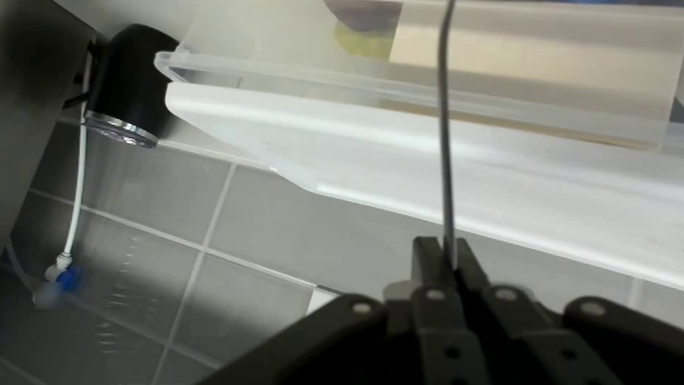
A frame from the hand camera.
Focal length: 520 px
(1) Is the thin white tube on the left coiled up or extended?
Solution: The thin white tube is extended rather than coiled.
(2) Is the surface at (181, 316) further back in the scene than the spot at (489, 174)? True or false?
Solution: true
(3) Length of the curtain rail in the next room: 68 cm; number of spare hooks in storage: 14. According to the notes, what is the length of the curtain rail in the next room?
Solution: 68 cm
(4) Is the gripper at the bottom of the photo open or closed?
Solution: The gripper appears to be closed.
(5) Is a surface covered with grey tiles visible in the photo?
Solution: Yes, it is.
